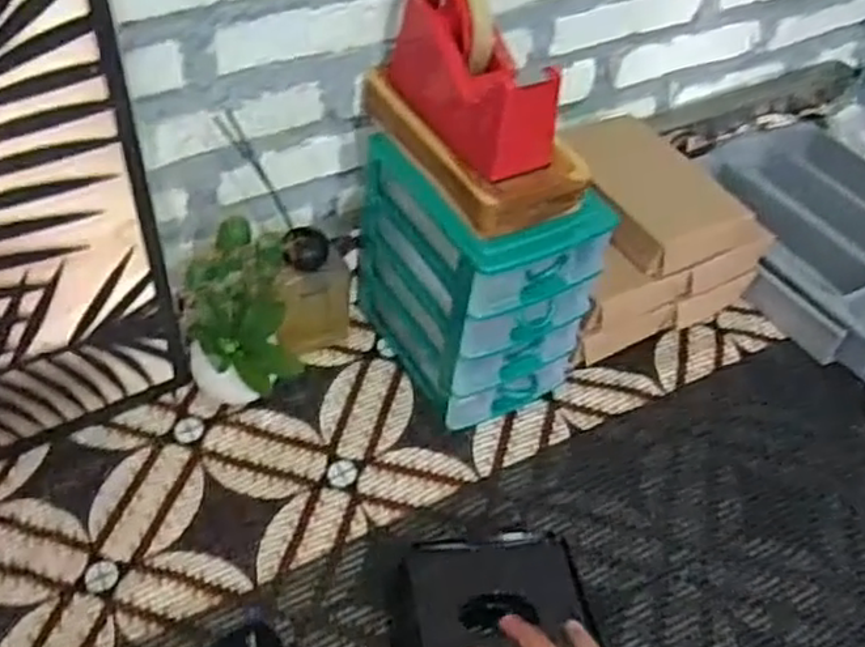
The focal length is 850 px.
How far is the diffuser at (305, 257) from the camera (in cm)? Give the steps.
Edge pixels: (230, 110), (306, 355)
Actual span ≈ 23.6 cm
Span in pixels = sqrt((306 - 230)^2 + (355 - 110)^2) = 257 px
Depth = focal length * actual span / span in pixels = 850 * 23.6 / 257 = 78.1 cm
